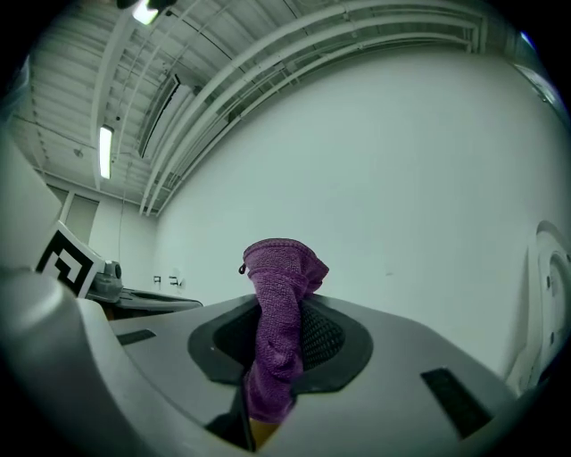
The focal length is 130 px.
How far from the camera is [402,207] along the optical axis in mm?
393

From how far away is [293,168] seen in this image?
68.6 centimetres

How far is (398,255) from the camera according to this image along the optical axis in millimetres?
374

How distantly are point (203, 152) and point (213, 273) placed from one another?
4.511 feet

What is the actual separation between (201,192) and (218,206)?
0.462 m

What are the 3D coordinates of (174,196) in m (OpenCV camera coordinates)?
(-1.856, -0.485, 1.860)

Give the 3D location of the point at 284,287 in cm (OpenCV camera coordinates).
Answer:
(-0.1, 4.2, 8.7)

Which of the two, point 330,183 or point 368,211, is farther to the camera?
point 330,183

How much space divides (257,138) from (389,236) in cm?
106.6

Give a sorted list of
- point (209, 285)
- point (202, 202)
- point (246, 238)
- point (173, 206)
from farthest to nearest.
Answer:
point (173, 206) > point (202, 202) > point (209, 285) > point (246, 238)

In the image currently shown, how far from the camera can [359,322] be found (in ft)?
0.177

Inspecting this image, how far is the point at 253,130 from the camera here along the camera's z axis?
0.996 m

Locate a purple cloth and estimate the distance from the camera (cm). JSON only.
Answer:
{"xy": [278, 276], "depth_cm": 9.1}

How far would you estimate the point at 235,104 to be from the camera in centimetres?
100.3

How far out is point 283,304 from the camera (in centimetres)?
8.0

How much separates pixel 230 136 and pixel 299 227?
1303 mm

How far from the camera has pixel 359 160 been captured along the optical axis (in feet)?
1.673

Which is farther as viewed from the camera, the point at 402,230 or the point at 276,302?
the point at 402,230
